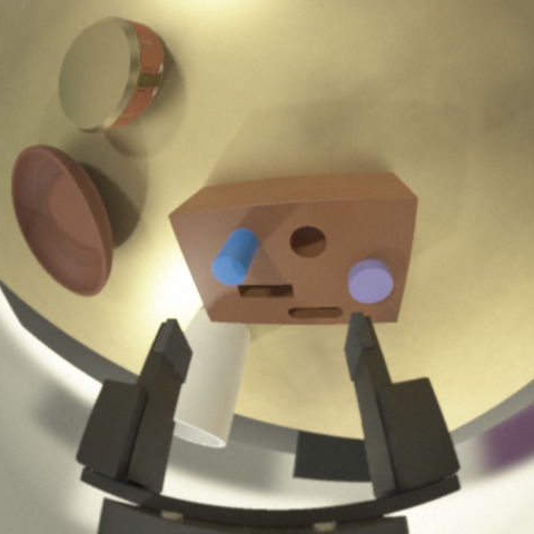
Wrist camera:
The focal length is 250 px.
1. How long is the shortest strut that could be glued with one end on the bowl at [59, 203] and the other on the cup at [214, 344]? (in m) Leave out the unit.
0.089
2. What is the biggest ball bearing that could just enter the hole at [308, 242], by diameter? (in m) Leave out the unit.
0.019
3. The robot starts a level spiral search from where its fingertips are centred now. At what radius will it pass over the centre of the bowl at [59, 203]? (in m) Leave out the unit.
0.225
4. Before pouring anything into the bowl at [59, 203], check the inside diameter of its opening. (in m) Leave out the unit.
0.155
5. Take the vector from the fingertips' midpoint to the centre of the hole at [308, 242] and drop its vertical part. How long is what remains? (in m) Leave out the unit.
0.025
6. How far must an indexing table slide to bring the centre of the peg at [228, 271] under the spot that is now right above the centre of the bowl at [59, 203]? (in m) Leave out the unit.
0.204
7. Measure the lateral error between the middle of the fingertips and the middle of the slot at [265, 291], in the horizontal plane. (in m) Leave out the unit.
0.019
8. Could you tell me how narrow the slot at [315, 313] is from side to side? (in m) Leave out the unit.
0.010
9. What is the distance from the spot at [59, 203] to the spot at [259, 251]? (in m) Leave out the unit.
0.240
